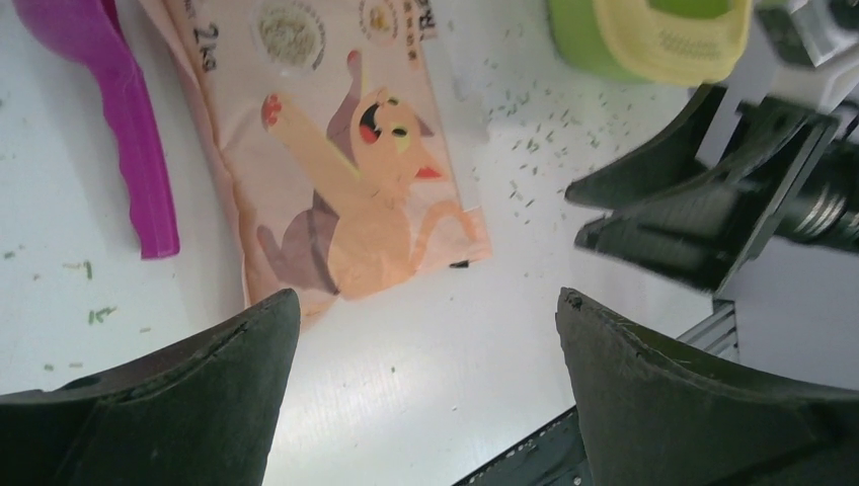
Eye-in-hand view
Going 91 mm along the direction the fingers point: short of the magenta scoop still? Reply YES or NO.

YES

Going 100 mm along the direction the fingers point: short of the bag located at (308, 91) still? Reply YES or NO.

YES

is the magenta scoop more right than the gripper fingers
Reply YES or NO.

NO

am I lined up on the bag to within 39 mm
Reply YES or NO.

NO

